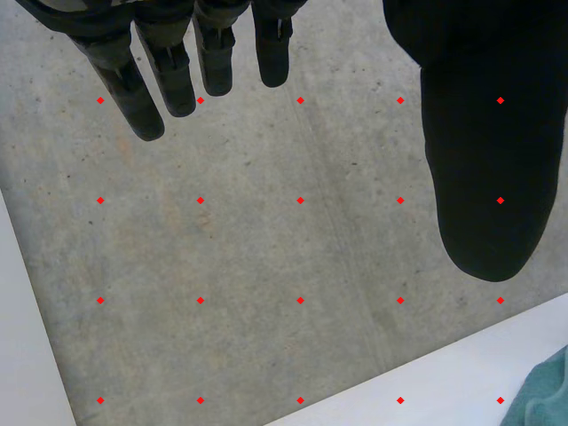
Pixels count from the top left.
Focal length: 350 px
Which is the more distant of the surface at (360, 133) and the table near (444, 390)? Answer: surface at (360, 133)
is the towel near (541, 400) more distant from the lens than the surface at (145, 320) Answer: nope
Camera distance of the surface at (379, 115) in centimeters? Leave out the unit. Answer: 73.8
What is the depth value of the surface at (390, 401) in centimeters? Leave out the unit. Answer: 60.7
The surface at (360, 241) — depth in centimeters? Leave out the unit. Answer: 71.7
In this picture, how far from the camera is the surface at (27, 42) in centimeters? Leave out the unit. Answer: 63.1
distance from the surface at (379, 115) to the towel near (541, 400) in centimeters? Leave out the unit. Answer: 55.3
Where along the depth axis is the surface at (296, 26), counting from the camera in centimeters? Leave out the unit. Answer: 71.9
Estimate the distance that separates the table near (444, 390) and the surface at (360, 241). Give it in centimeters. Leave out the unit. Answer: 30.0
